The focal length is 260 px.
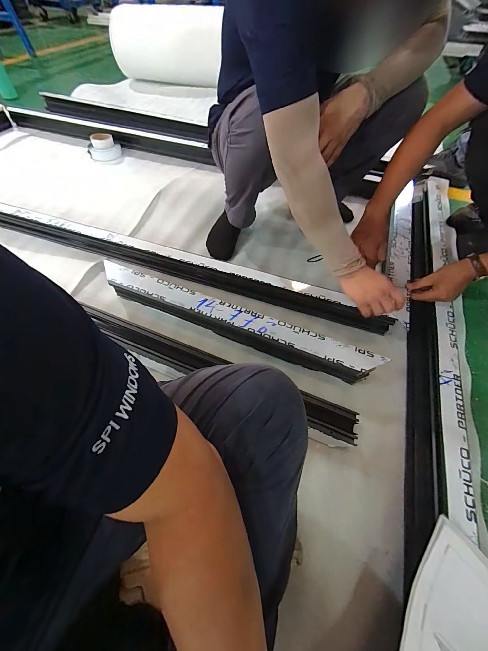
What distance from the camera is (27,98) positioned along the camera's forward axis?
1.480 m

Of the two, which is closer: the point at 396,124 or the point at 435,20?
the point at 435,20

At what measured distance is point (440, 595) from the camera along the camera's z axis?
346 millimetres

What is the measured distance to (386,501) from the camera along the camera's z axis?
0.485 metres

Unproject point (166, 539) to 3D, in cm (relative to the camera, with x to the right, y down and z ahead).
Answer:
(-6.5, 17.9, 21.9)

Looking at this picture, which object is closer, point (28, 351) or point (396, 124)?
point (28, 351)

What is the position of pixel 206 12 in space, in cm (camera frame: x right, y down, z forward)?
(-22.9, -191.1, 160.4)

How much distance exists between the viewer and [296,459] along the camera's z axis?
313 mm

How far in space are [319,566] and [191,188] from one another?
1.135 m

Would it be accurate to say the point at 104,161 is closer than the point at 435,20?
No

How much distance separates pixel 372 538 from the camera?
1.464 feet

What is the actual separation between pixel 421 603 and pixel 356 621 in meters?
0.093

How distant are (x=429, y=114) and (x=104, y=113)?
4.869ft

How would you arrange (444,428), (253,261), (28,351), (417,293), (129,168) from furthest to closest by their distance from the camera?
1. (129,168)
2. (253,261)
3. (417,293)
4. (444,428)
5. (28,351)

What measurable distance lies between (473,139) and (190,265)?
30.03 inches

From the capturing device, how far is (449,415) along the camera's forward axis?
0.509m

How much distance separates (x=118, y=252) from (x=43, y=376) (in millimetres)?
744

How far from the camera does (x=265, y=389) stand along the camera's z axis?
310mm

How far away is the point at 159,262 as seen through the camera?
30.52 inches

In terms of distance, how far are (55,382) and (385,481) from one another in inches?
22.98

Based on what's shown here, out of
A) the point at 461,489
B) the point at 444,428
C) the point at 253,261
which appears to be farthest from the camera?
the point at 253,261

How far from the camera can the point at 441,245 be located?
80.5cm

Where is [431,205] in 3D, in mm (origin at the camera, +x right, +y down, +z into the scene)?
(668, -428, 932)
